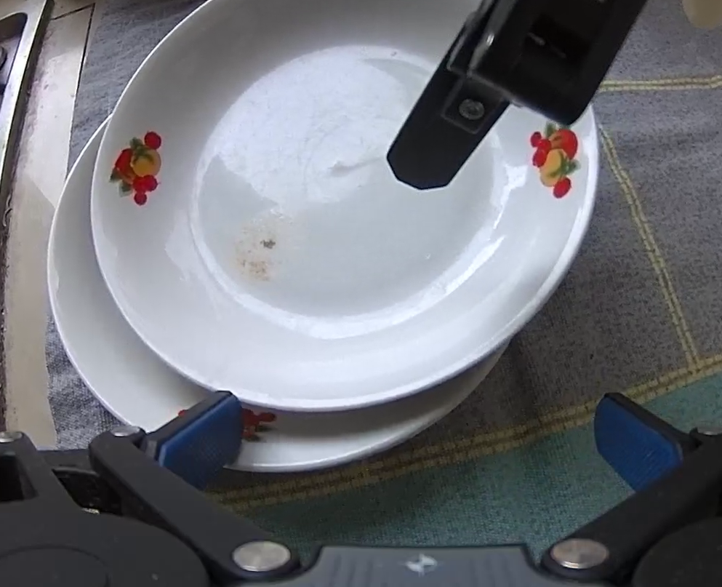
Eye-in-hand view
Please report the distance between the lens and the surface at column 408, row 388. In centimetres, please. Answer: 14 centimetres
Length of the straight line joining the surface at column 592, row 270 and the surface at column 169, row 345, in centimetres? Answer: 17 centimetres
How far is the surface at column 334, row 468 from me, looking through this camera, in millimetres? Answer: 185 millimetres
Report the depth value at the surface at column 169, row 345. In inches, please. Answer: 6 inches
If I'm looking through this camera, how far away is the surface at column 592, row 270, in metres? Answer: 0.21 metres
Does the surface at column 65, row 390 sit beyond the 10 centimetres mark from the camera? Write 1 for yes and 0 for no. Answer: 1
